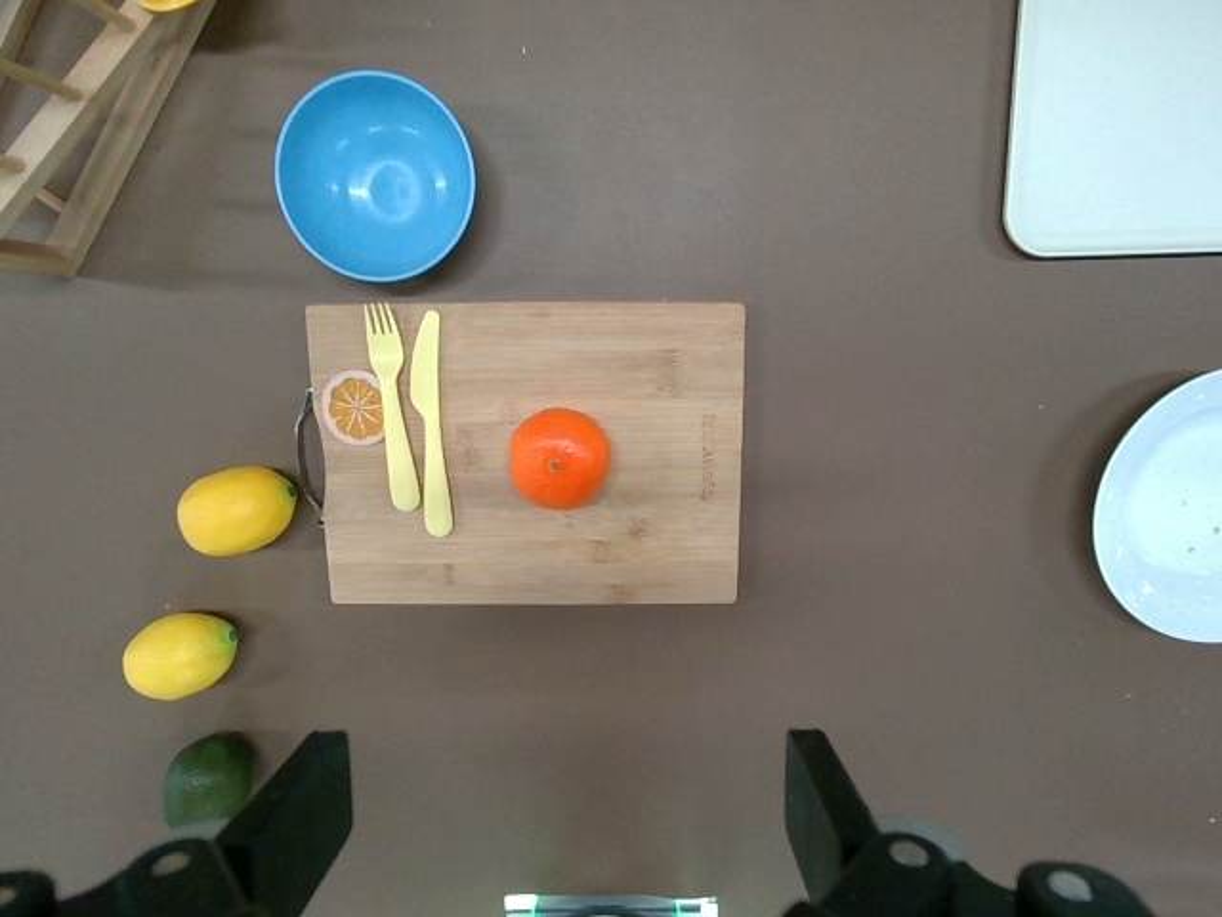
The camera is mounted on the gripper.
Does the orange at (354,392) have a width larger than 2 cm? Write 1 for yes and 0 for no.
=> 1
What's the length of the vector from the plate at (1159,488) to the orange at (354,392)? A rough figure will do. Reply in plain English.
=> Roughly 64 cm in a straight line.
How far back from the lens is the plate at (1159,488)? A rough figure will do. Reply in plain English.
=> I'd estimate 59 cm.
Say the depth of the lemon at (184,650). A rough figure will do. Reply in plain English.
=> It's about 56 cm away.
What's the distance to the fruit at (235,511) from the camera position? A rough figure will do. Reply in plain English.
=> I'd estimate 54 cm.
